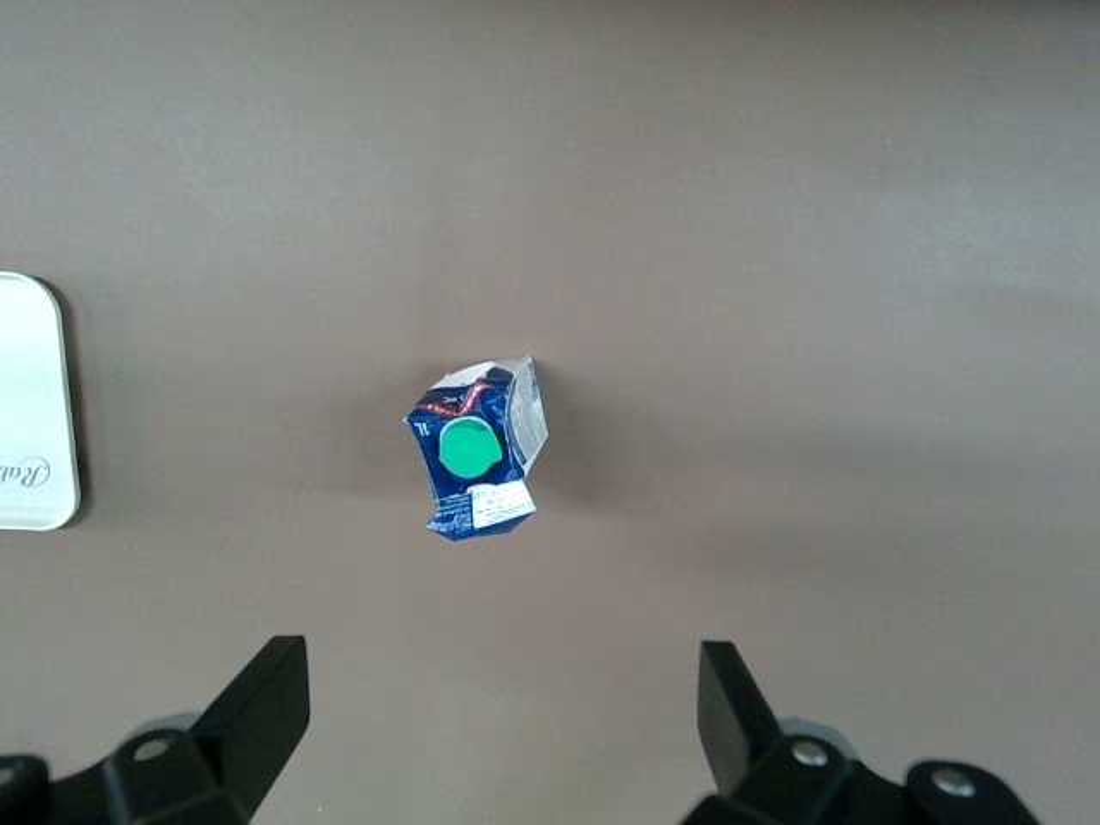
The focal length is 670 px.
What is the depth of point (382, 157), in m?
0.519
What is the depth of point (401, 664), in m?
0.609
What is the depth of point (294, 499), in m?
0.578
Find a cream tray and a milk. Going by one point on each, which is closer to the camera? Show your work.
Cream tray: at (31, 404), depth ≈ 55.6 cm
Milk: at (478, 451), depth ≈ 36.6 cm
Compare the depths: 36.6 < 55.6
Closer to the camera: milk
